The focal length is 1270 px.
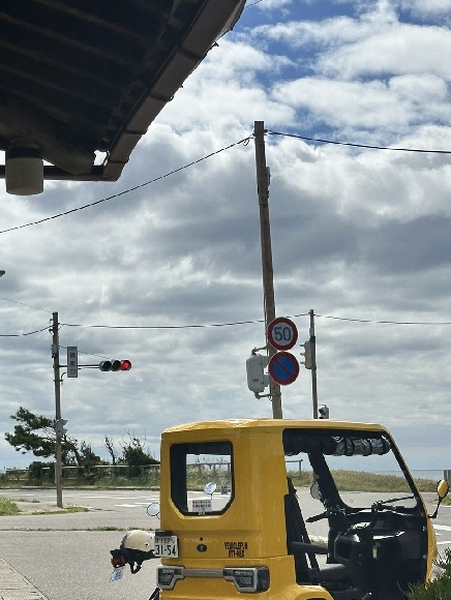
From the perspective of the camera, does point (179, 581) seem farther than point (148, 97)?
Yes

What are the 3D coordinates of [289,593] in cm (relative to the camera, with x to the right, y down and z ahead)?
(45, 208, 906)

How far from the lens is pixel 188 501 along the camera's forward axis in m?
9.74

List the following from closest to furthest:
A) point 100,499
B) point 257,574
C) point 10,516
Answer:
point 257,574 < point 10,516 < point 100,499

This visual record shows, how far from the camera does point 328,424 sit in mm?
9759

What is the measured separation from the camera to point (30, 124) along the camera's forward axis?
6.62 meters

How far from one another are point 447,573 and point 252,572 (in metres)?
2.86

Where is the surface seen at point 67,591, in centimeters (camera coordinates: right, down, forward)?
(-193, 356, 1557)

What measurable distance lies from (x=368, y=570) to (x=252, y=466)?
1611 millimetres

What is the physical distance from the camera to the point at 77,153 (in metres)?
6.90

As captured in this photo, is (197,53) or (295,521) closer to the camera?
(197,53)

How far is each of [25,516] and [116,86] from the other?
88.2 feet

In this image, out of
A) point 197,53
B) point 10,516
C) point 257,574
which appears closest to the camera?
point 197,53

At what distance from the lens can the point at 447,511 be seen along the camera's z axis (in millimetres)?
32516

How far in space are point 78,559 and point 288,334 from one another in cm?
481

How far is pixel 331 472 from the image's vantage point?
1038 centimetres

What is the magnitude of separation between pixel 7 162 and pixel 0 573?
1126 cm

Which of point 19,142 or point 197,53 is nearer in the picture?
point 197,53

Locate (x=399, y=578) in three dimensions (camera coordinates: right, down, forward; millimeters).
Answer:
(1381, 2211, 10168)

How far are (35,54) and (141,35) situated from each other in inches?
27.9

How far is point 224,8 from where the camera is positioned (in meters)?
4.69

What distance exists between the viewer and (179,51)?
5.09 m

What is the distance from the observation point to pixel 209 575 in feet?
30.3
